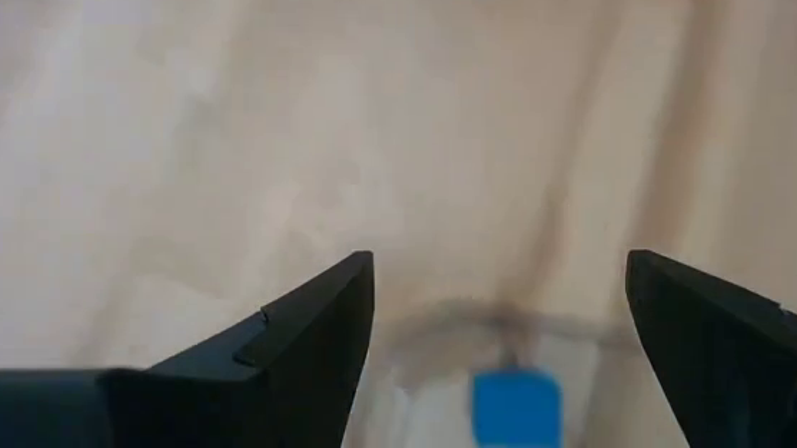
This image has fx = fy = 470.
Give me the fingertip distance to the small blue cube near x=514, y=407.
It's 4.8 in.
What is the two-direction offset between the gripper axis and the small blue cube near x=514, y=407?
You'd move 0.7 in to the right and 4.0 in down.
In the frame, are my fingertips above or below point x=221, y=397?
In the frame, the fingertips are above point x=221, y=397.
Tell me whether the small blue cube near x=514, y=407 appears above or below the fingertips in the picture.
In the picture, the small blue cube near x=514, y=407 is below the fingertips.
